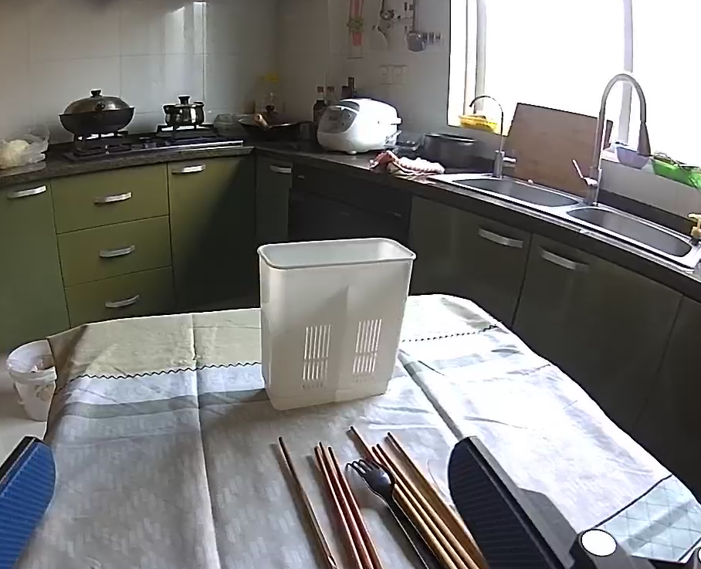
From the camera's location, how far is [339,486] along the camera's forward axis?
374 mm

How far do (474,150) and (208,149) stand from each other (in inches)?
41.25

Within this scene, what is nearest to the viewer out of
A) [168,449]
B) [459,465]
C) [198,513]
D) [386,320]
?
[459,465]

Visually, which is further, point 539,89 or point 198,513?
point 539,89

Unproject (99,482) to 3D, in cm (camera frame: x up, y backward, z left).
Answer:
(-16.9, -33.7, 20.8)

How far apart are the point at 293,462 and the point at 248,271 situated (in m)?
1.832

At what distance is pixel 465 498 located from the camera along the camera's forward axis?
0.345 ft

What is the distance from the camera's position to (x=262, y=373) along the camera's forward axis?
504 mm

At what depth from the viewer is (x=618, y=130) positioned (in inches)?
55.85

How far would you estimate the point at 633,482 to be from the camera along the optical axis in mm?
398

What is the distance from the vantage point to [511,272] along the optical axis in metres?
1.167

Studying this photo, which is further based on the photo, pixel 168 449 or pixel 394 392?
pixel 394 392

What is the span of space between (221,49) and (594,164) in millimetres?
1898

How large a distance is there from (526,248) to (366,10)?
152.5 cm

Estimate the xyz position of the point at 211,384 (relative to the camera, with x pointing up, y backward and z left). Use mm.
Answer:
(-109, -497, 150)

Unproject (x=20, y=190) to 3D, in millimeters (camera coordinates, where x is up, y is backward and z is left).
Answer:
(359, -1369, 1149)

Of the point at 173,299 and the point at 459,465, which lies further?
the point at 173,299

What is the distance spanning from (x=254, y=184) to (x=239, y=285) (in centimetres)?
48.0

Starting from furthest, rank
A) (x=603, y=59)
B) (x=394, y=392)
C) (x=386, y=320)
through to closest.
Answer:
(x=603, y=59)
(x=394, y=392)
(x=386, y=320)

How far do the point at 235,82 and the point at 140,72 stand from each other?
0.533 metres

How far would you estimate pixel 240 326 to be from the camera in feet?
2.059

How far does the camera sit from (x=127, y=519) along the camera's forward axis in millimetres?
309

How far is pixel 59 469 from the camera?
33.8 centimetres
